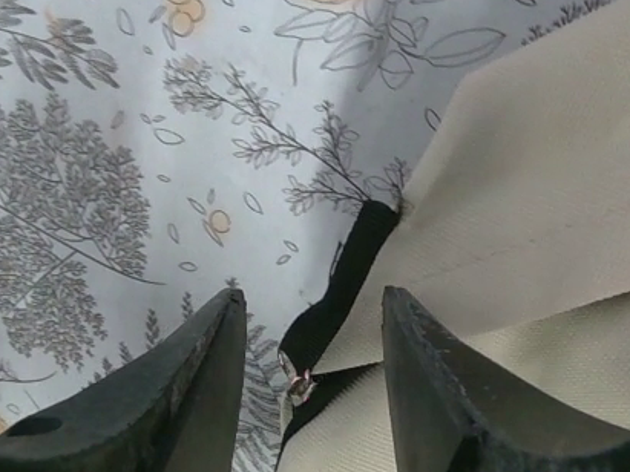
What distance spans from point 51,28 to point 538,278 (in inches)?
7.05

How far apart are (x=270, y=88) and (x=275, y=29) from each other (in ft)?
0.054

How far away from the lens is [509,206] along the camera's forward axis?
0.456 feet

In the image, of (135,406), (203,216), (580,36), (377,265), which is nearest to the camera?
(135,406)

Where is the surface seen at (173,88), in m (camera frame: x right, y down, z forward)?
(-0.044, -0.047, 0.208)

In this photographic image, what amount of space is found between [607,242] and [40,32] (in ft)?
0.633

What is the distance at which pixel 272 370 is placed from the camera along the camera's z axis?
218 mm

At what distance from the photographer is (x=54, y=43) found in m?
0.224

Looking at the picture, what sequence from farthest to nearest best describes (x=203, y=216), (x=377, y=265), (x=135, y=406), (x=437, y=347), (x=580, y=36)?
(x=203, y=216)
(x=377, y=265)
(x=580, y=36)
(x=437, y=347)
(x=135, y=406)

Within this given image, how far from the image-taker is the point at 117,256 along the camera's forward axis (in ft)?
0.771

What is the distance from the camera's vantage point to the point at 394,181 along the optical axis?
0.606 ft

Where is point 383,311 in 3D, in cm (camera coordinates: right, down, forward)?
(1.5, 1.7, 14.6)

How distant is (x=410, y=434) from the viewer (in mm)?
106

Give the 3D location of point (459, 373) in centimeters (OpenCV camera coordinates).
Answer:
(2.0, 1.9, 9.3)

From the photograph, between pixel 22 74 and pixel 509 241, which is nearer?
pixel 509 241

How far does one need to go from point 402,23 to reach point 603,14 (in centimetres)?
6.1

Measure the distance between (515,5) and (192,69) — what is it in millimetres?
97

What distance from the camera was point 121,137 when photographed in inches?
8.71

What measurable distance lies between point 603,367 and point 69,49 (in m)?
0.188

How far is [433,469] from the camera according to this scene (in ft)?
0.281

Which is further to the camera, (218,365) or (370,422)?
(370,422)

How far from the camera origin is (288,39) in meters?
0.188

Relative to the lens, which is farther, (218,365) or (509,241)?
(509,241)
